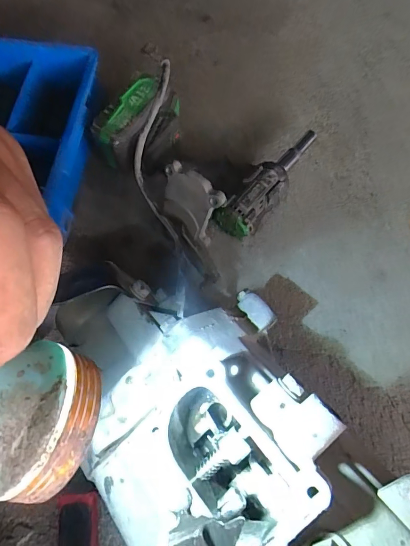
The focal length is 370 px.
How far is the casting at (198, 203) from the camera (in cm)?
45.7
